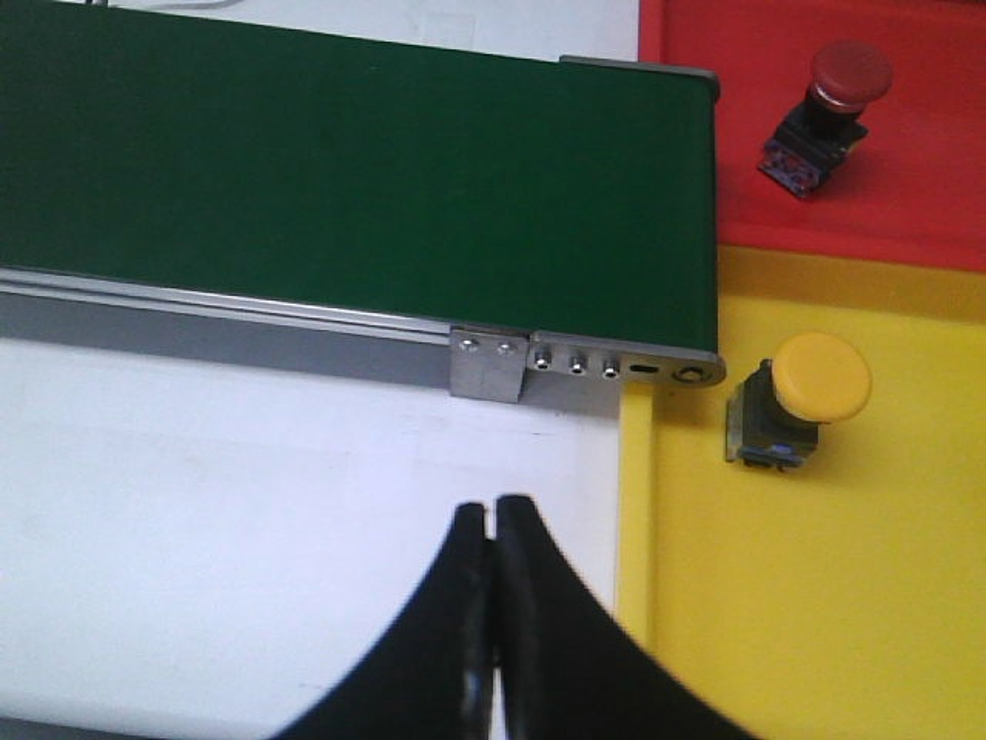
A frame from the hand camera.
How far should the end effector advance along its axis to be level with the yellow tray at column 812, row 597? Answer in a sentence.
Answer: In the pointing direction, the distance still to close between the jaws and the yellow tray at column 812, row 597 is 17.7 cm.
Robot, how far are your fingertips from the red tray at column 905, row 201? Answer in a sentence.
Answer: The gap from the gripper tips to the red tray at column 905, row 201 is around 40.5 cm.
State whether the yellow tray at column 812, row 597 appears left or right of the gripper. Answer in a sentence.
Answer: In the photo, the yellow tray at column 812, row 597 is found to the right of the gripper.
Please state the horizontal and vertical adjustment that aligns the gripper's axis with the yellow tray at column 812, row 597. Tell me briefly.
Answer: It's 13.7 cm right and 14.5 cm down.
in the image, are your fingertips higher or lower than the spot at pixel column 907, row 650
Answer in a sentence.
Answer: In the image, the fingertips appear higher than the spot at pixel column 907, row 650.
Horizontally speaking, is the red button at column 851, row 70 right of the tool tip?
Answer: Yes.
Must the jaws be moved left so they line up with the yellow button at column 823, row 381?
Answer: No.
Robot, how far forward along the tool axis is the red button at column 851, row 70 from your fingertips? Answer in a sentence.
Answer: The remaining forward travel before the fingers are even with the red button at column 851, row 70 is 29.3 cm.
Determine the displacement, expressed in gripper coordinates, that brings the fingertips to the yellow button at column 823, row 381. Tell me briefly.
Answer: Go 12.6 cm right, 4.4 cm down and 17.6 cm forward.
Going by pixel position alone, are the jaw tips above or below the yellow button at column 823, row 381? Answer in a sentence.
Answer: The jaw tips appear below the yellow button at column 823, row 381 in the camera image.
